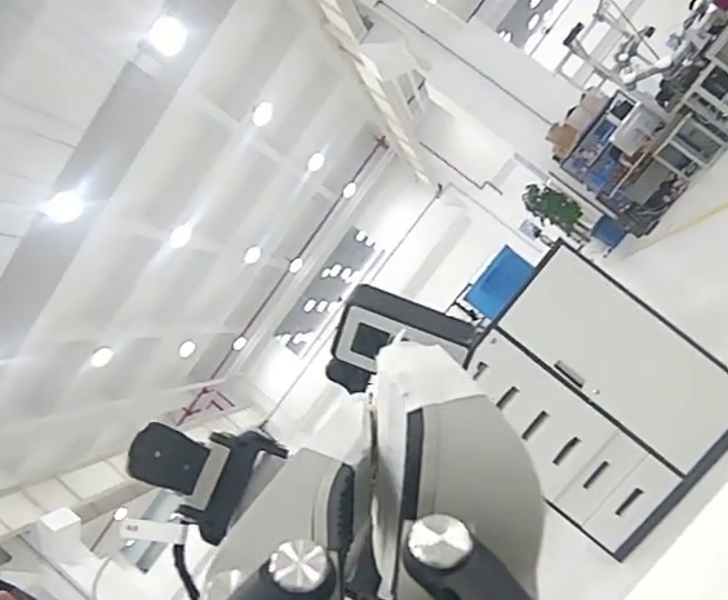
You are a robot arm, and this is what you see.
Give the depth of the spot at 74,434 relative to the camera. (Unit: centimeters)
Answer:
613.5
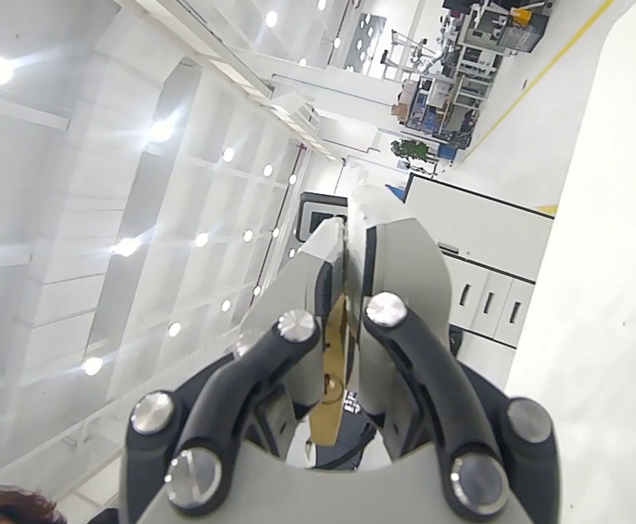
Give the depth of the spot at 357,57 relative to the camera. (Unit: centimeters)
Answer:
654.9
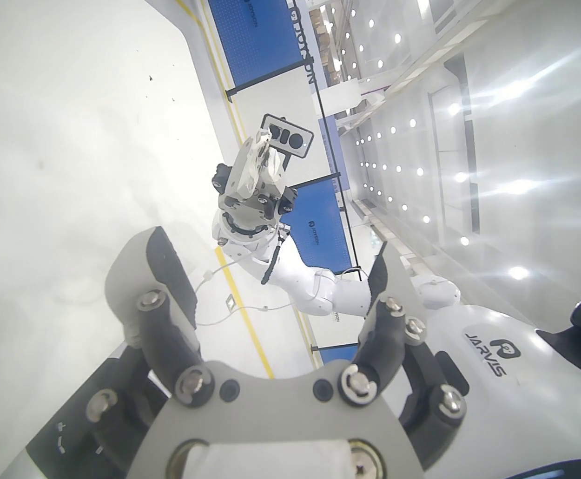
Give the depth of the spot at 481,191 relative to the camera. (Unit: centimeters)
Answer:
410.8
